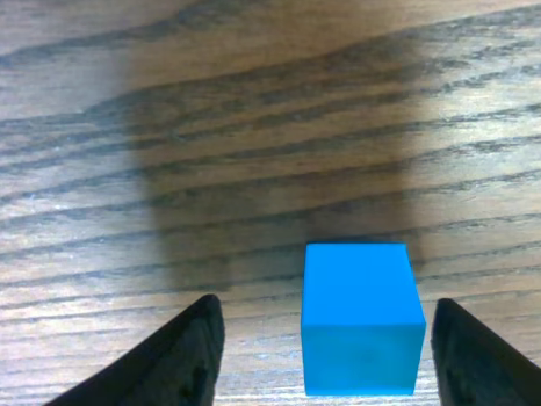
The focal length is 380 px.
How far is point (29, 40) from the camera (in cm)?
7.2
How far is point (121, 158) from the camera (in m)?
0.085
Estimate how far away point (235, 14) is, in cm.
7.0
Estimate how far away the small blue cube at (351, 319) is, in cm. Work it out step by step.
Physical span ≈ 2.4 cm
Opposite edges: (302, 319), (424, 319)
Span in the image = 424 - 302 = 122 px
Distance from the camera = focal length * physical span / span in the image = 380 * 2.4 / 122 = 7.5 cm
